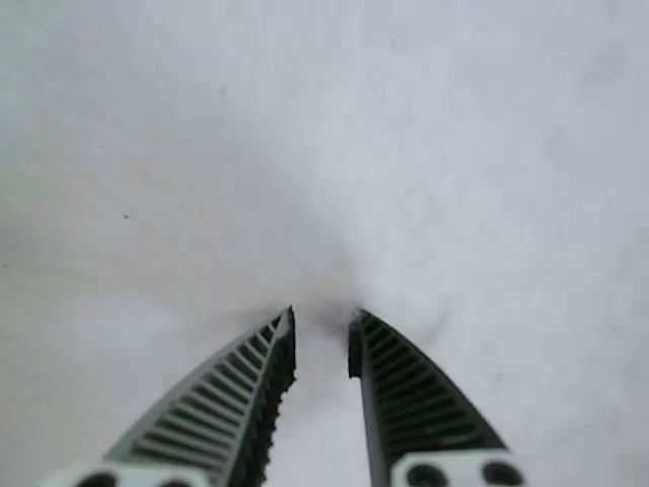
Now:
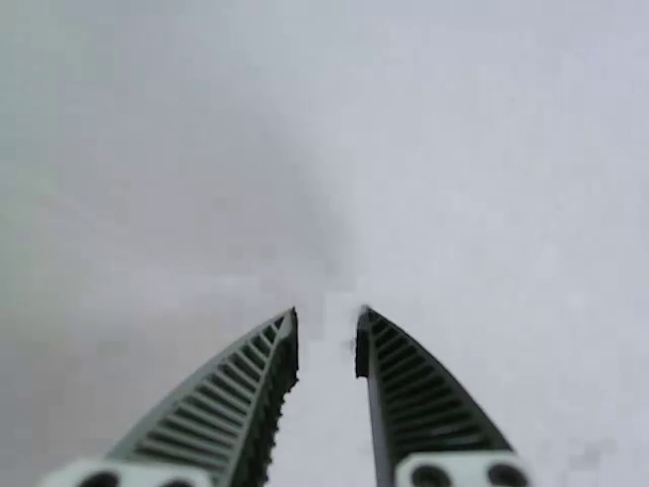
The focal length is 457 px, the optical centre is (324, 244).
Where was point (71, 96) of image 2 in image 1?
out of view
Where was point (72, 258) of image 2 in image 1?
out of view
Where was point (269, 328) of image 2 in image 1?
on the gripper
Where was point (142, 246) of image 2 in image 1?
out of view
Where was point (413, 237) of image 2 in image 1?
[177, 142]
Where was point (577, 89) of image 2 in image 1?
out of view
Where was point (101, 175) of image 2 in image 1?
out of view
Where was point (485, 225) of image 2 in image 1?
[257, 107]
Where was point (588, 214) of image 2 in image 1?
[379, 62]
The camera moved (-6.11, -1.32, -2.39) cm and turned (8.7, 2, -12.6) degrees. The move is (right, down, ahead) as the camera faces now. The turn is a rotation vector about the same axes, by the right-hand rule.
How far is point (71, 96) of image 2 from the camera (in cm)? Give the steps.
Match in image 1: out of view, so can't triangulate
Depth ≈ 13.1 cm
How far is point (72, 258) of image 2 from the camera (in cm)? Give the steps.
Match in image 1: out of view, so can't triangulate
Depth ≈ 13.9 cm
